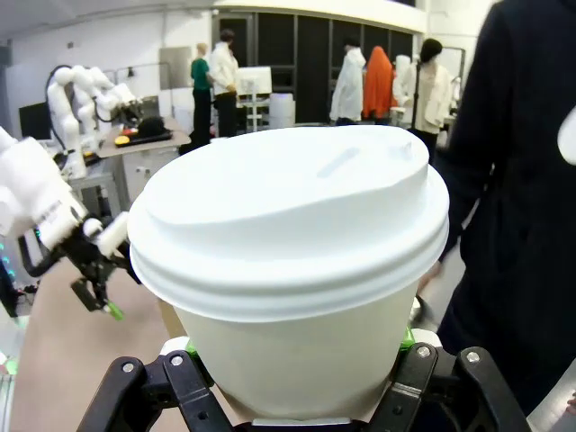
[request] At what distance from the camera does the spot at (210, 98) appear, in metres? No need to be exact.
[reply] 4.4
[request] Tell me whether the spot at (380, 29) is closer to the camera than the spot at (85, 374).
[reply] no
[request] Which is closer to the camera if you compare the spot at (405, 39) and the spot at (77, 48)?
[reply] spot at (77, 48)
[request] Give me the range from the camera to the spot at (22, 234). In metres, please. No need to be exact.
[reply] 0.4
[request] The spot at (380, 29) is how far from the spot at (405, 39), in metres? No need to be exact.
[reply] 0.8
[request] I want to know how far the spot at (200, 63) is from the camera. In metres, please. No need to be exact.
[reply] 4.2
[request] Please compute the straight-line distance between the spot at (77, 48) and the spot at (210, 98). In metres, please. No need to be exact.
[reply] 3.1
